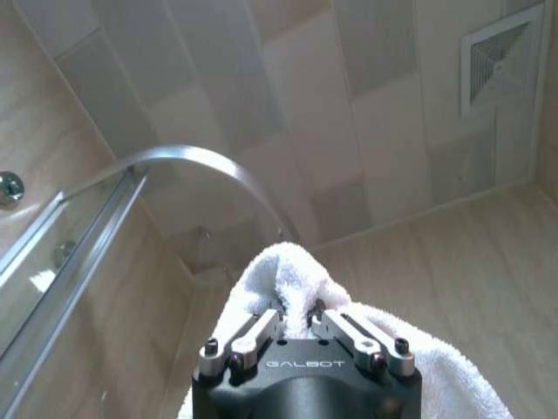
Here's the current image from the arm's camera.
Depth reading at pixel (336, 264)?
161 cm
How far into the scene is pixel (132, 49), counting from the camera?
125 cm
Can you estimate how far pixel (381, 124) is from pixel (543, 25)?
66 cm
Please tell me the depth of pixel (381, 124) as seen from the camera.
137 cm
